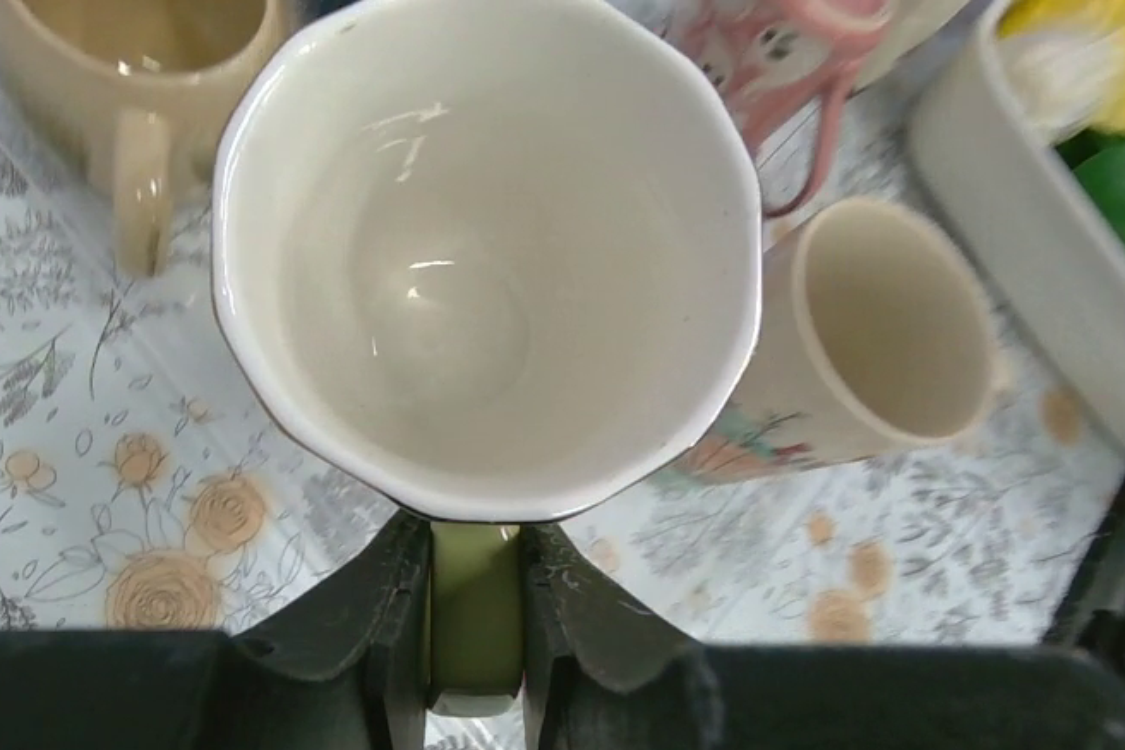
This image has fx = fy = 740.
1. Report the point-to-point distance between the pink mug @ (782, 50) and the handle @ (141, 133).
approximately 27.8 cm
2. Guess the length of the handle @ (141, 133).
approximately 5.2 cm
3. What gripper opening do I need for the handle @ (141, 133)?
approximately 1.7 cm
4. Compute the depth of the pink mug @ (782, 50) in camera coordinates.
approximately 33.6 cm
